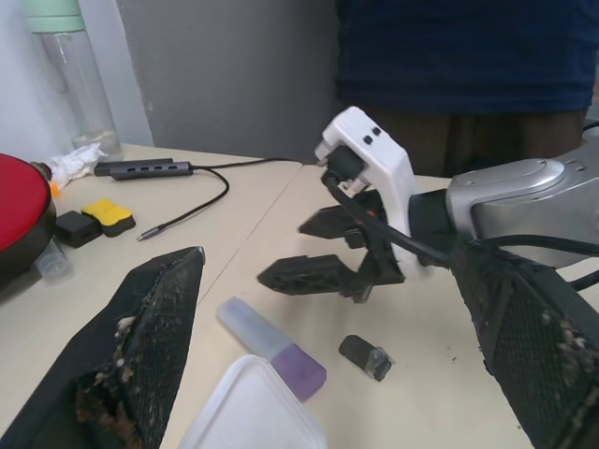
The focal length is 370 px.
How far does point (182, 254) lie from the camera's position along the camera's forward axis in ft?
0.301

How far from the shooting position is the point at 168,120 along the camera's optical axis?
81.1 centimetres

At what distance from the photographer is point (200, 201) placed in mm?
505

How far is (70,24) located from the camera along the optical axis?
51.6 centimetres

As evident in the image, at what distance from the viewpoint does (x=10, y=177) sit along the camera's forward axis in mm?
381

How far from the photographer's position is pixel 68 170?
571 mm

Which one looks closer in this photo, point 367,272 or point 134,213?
point 367,272

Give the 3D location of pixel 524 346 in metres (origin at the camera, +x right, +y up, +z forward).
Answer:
(0.044, -0.023, 0.071)

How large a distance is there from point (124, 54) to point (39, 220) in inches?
19.83

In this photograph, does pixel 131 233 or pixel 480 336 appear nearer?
pixel 480 336

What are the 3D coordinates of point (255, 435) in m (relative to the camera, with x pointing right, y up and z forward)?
(-0.021, -0.101, 0.175)

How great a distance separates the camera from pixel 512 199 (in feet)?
0.621

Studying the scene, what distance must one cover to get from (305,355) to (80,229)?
31.2 centimetres

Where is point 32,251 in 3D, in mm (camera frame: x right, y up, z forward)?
(-260, -24, 355)

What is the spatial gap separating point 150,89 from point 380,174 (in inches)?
28.70

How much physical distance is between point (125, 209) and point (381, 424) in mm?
383

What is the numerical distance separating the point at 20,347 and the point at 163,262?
0.317 meters

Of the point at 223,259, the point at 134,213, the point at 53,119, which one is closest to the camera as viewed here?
the point at 223,259

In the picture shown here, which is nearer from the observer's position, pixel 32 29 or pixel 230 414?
pixel 230 414

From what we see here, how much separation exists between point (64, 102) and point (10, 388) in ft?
1.560

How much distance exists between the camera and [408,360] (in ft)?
0.908

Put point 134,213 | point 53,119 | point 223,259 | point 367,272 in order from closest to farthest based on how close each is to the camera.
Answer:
point 367,272, point 223,259, point 134,213, point 53,119

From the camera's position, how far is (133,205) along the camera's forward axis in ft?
1.656
